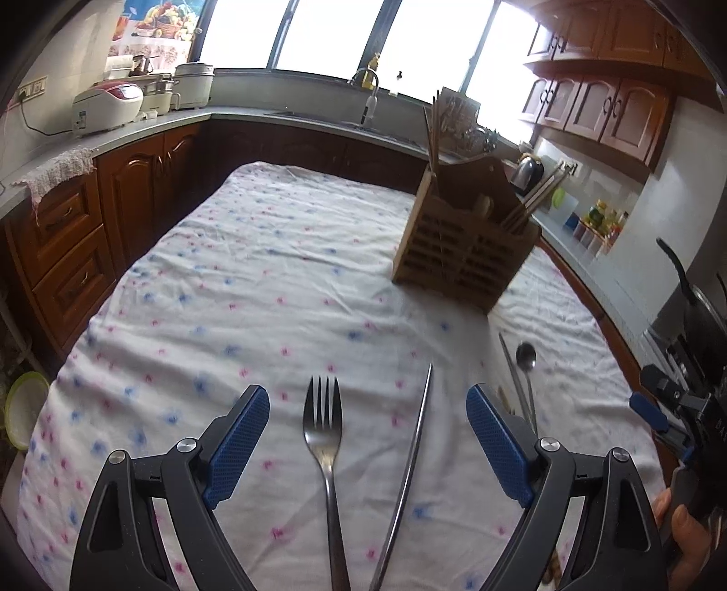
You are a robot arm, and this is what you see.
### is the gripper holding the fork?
No, it's lying on the cloth.

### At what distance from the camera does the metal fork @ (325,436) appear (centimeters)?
17.9cm.

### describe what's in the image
A kitchen with wooden cabinets and a cloth-covered table holding a fork, a spoon, some thin sticks and a slatted brown utensil holder, with gripper fingers in the foreground.

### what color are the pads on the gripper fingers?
The gripper pads are blue.

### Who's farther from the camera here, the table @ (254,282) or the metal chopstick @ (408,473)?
The table.

